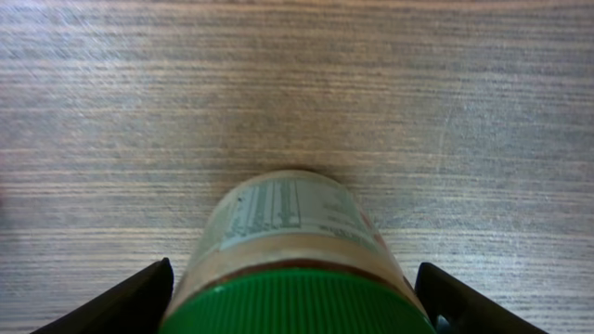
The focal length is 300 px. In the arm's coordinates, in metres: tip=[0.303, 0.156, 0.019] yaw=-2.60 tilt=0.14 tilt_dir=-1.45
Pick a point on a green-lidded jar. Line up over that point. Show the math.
Green-lidded jar: at (293, 272)
Where the gripper would land: (289, 227)
Offset right in the picture ≈ -0.001 m
Offset up in the picture ≈ 0.020 m (measured parallel to the ground, though from here the point appears below the landing spot)
Picture right, in the arm's axes = (cos(yaw), sin(yaw)) = (cos(-2.60), sin(-2.60)) = (-0.857, -0.516)
Picture up, in the arm's axes = (-sin(yaw), cos(yaw)) = (0.516, -0.857)
Move = offset right × picture right + offset up × picture up = -0.001 × (-0.857, -0.516) + 0.020 × (0.516, -0.857) = (0.011, -0.017) m
Goal = tip + move = (0.303, 0.156) + (0.011, -0.017) = (0.314, 0.139) m
Length of the move = √(0.011² + (-0.017)²) = 0.02025 m
Already lined up (within 0.02 m)? 0.02025 ≥ 0.02, so no
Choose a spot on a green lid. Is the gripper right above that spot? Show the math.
Green lid: at (283, 301)
Where the gripper would land: (289, 227)
Offset right in the picture ≈ -0.004 m
Offset up in the picture ≈ 0.017 m (measured parallel to the ground, though from here the point appears below the landing spot)
Picture right, in the arm's axes = (cos(yaw), sin(yaw)) = (cos(-2.60), sin(-2.60)) = (-0.857, -0.516)
Picture up, in the arm's axes = (-sin(yaw), cos(yaw)) = (0.516, -0.857)
Move = offset right × picture right + offset up × picture up = -0.004 × (-0.857, -0.516) + 0.017 × (0.516, -0.857) = (0.012, -0.013) m
Goal = tip + move = (0.303, 0.156) + (0.012, -0.013) = (0.315, 0.143) m
Length of the move = √(0.012² + (-0.013)²) = 0.018 m
Lined up (within 0.02 m)? 0.018 < 0.02, so yes
